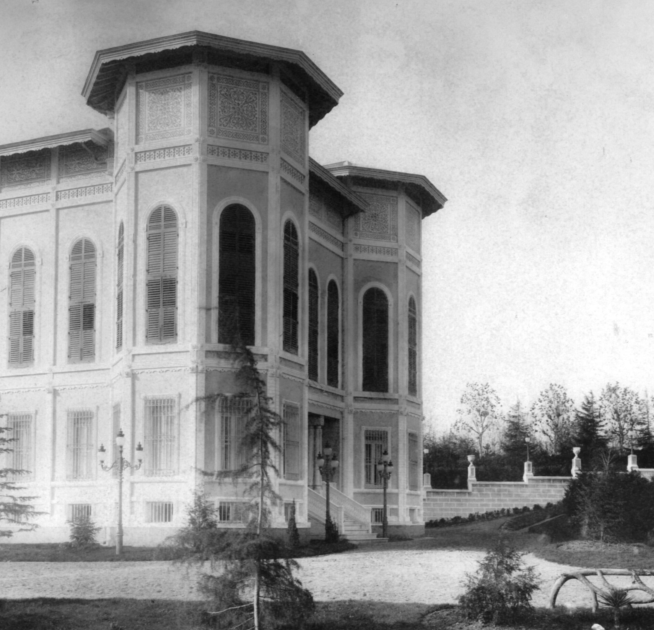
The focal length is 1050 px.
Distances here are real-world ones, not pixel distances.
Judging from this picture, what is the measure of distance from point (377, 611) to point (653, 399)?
10074 millimetres

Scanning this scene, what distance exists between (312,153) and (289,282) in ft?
15.7

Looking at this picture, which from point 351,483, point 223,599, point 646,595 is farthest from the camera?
point 351,483

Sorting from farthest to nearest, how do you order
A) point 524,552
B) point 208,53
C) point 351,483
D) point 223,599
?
point 351,483 > point 208,53 > point 524,552 > point 223,599

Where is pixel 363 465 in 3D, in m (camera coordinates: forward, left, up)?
(30.65, -1.06, -4.41)

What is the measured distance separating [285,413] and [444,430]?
2528 cm

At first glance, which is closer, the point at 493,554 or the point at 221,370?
the point at 493,554

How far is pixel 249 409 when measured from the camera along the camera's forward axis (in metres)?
13.0

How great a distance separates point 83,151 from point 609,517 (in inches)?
523

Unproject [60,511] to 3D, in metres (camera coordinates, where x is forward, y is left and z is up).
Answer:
(19.73, 5.02, -3.69)

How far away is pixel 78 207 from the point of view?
22721 millimetres

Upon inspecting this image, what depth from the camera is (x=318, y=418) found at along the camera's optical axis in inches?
1130

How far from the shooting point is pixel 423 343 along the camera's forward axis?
32430mm

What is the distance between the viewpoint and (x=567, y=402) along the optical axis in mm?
23294

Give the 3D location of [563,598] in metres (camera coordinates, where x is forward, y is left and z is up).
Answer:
(14.59, -3.29, -3.94)

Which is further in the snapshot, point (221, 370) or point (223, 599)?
point (221, 370)

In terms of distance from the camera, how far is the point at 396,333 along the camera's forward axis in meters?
31.4

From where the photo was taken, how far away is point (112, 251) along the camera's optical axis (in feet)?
72.8

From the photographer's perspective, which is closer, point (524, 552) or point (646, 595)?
point (646, 595)

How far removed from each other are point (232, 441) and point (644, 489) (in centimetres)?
782

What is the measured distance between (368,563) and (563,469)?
48.2 ft

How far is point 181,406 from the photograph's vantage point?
69.4ft

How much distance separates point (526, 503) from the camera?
1309 inches
